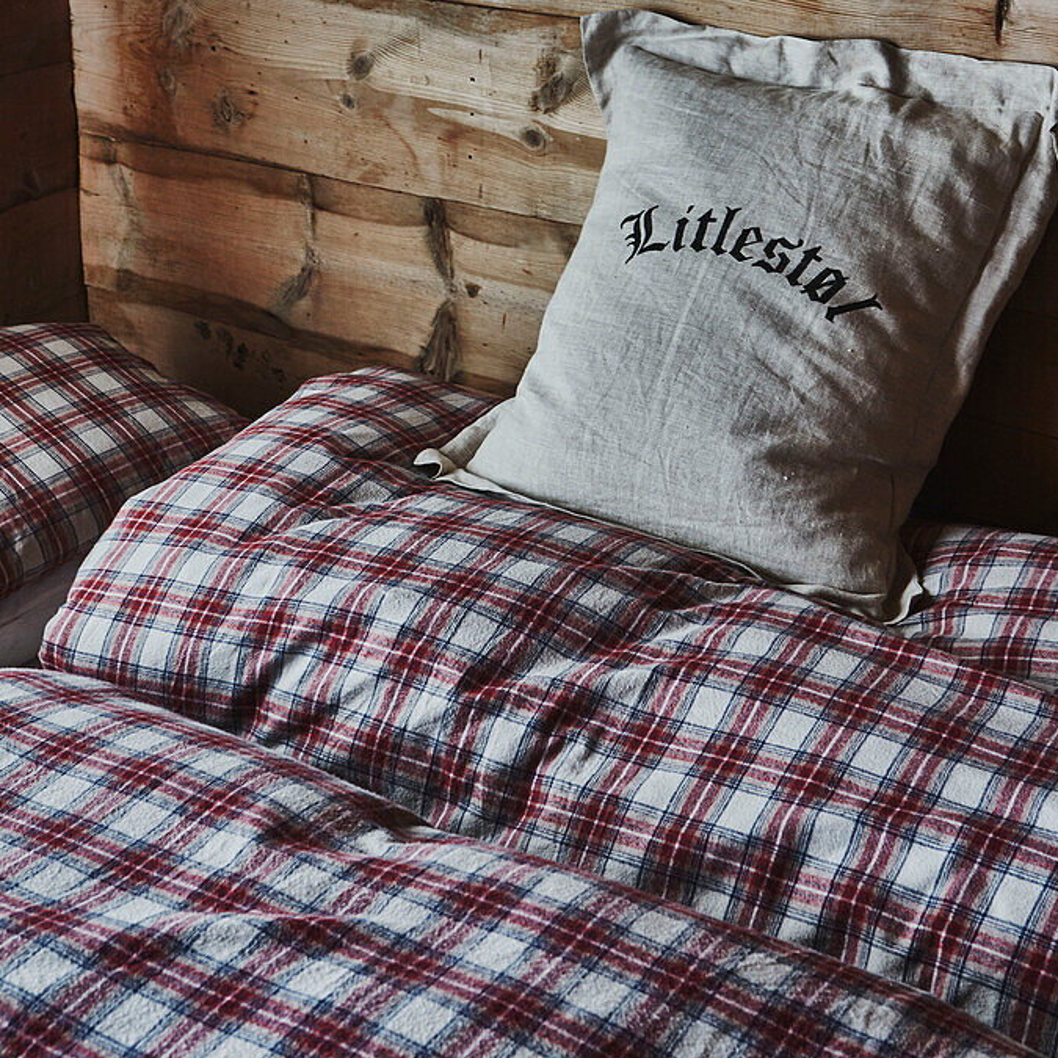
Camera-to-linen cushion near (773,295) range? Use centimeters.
210 cm
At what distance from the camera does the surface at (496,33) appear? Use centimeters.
246 cm
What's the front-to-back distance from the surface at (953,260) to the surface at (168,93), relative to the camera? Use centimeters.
60 cm
